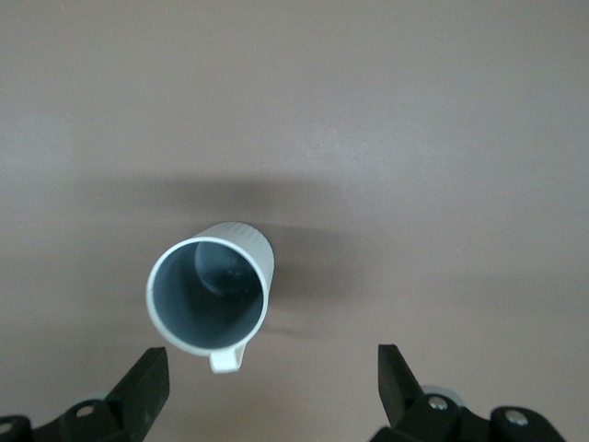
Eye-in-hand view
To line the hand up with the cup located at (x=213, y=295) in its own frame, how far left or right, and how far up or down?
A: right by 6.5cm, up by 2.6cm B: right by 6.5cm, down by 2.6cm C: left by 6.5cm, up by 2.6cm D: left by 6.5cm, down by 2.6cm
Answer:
D
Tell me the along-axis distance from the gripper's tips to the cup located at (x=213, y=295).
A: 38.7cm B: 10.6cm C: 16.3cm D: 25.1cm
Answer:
C
